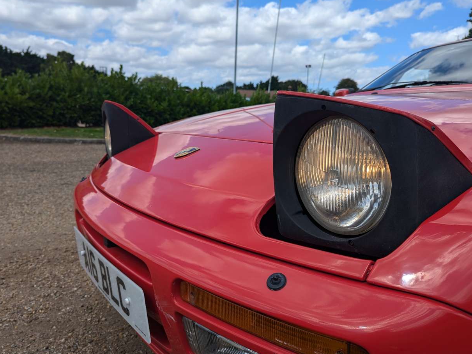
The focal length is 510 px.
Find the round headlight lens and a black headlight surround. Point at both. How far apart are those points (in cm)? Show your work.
Round headlight lens: at (343, 176), depth ≈ 86.8 cm
Black headlight surround: at (405, 163), depth ≈ 78.8 cm
Offset across the image ≈ 8.3 cm
Depth offset = 86.8 - 78.8 = 8.0 cm
Straight-line distance = sqrt(offset across the image^2 + depth offset^2) = sqrt(8.3^2 + 8.0^2) = 11.5 cm
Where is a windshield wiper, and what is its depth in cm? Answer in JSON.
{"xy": [416, 83], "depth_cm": 168.6}
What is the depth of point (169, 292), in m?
0.984
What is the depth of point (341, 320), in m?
0.762
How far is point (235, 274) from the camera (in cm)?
88.6
